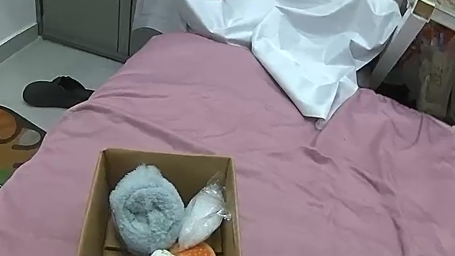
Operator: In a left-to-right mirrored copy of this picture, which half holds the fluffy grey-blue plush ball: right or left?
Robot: right
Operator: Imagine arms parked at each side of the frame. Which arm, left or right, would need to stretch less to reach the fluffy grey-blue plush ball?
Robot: left
